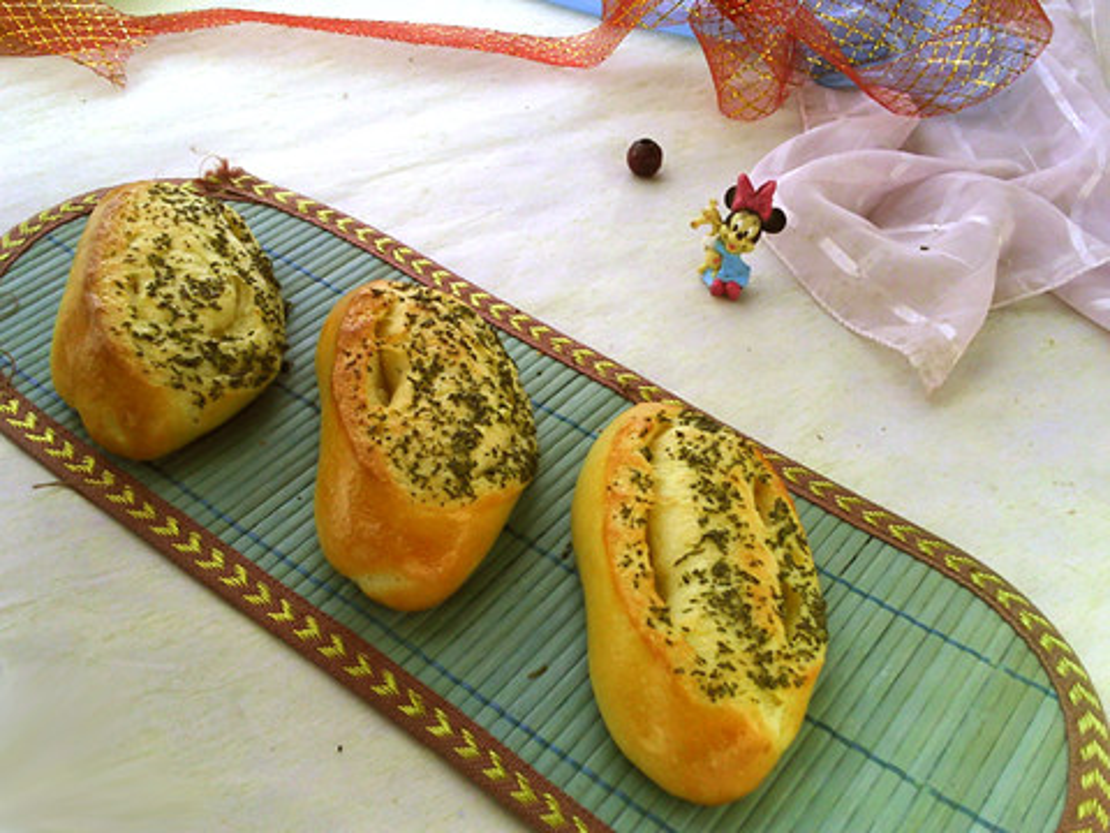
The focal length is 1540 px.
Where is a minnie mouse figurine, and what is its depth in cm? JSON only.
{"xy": [736, 234], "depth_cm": 51.9}
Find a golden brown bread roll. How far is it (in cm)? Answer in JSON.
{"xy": [697, 600], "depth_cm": 40.3}
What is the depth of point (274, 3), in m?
0.672
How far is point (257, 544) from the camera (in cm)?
44.9
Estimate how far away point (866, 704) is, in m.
0.423
